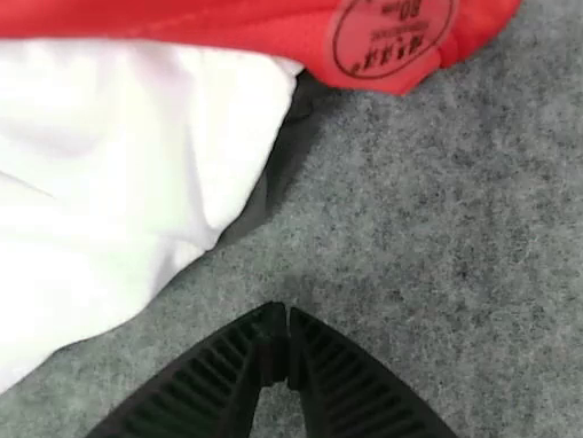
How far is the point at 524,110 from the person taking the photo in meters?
0.146

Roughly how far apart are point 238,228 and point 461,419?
0.079m

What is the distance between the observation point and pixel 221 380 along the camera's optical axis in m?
0.100

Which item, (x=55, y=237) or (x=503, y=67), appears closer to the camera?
(x=55, y=237)

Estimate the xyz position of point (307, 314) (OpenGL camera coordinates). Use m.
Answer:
(0.004, -0.023, -0.124)

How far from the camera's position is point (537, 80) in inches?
5.79

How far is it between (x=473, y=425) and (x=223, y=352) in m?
0.074

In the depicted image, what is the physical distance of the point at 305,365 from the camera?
109 millimetres

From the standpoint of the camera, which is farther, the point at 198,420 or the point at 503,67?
the point at 503,67

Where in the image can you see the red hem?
(286, 10)

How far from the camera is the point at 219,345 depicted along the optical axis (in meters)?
0.112

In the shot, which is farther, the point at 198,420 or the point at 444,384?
the point at 444,384

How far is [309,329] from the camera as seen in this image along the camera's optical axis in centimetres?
11.9

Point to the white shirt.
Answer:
(80,165)

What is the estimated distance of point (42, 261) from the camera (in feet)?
0.397

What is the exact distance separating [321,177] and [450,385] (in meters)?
0.067

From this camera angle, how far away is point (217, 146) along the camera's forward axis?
0.368 feet

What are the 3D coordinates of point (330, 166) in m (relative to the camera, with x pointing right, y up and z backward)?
(0.011, 0.014, -0.141)

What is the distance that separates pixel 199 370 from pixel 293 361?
0.073 feet
